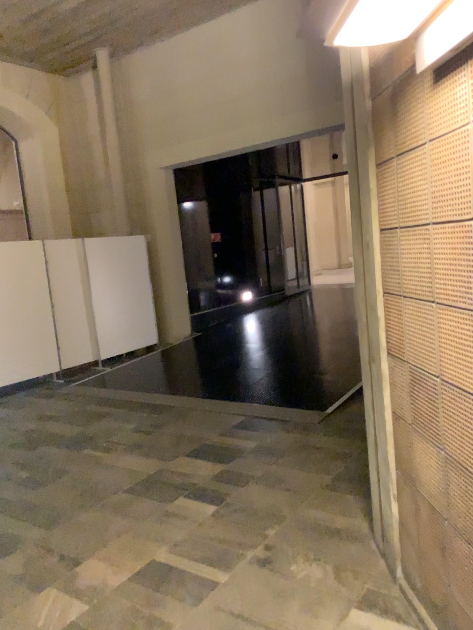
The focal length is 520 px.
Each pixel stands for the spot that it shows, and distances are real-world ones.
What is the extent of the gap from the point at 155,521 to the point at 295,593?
3.46 feet

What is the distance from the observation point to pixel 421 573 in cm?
204

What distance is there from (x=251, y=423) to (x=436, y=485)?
2938 mm

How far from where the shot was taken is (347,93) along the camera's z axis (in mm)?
2189

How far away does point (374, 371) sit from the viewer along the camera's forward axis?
2.29 metres

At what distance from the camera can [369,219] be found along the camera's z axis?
2.18 m

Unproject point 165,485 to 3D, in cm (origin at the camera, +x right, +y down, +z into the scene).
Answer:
(-49, 117, 357)

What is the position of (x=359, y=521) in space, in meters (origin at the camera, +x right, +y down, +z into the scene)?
(0.67, 1.14, 2.85)

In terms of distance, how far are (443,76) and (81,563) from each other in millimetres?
2721

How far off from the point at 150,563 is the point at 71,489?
1204mm

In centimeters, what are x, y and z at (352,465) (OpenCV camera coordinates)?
(79, 105, 360)

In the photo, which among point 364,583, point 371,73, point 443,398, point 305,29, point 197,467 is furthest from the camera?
point 197,467

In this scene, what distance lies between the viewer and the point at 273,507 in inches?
123

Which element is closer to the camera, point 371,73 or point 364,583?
point 371,73

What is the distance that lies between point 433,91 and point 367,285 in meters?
0.90

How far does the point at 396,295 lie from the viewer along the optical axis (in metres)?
1.99

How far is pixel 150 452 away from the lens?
4195 mm

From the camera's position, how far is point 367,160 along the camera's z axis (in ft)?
7.01

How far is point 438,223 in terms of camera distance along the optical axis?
1.60m

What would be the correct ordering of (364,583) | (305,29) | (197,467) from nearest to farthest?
(305,29)
(364,583)
(197,467)

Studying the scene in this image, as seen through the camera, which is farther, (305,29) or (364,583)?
(364,583)

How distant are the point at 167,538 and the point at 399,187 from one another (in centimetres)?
220
